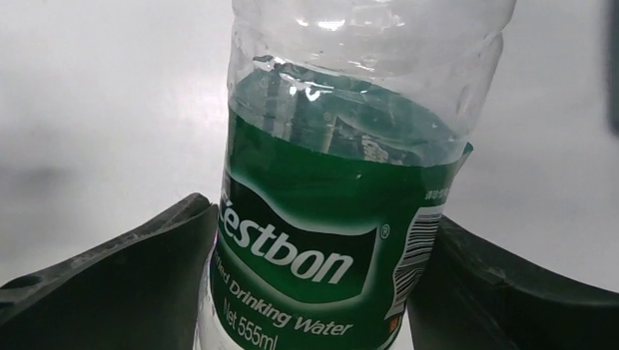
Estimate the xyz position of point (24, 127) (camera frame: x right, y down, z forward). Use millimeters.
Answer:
(-269, -45, 402)

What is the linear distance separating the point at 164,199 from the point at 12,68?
0.636 feet

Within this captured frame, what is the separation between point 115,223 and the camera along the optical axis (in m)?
0.398

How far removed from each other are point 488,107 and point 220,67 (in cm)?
23.1

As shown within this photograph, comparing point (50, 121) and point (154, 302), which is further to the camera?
point (50, 121)

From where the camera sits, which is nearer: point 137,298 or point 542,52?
point 137,298

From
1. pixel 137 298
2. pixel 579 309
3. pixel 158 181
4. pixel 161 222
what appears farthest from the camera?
pixel 158 181

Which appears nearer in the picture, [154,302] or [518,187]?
[154,302]

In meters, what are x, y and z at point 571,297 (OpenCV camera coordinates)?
(0.040, 0.019, 0.066)

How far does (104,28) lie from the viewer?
1.262 feet

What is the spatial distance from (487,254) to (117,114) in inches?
14.70

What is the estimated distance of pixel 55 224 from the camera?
0.405 meters

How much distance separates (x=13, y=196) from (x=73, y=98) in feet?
0.368

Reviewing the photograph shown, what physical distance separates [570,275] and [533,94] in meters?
0.152

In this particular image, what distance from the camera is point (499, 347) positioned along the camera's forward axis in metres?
0.069

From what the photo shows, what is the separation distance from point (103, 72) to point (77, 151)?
77 mm

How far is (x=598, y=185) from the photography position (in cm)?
34.7

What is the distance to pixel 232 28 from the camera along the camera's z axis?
370 mm

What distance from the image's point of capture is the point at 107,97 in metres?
0.389

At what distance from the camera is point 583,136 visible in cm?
34.5

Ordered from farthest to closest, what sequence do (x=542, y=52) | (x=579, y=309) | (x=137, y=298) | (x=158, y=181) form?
(x=158, y=181) > (x=542, y=52) > (x=137, y=298) > (x=579, y=309)

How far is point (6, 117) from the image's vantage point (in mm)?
403

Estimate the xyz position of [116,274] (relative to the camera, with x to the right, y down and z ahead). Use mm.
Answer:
(-36, 18, 81)
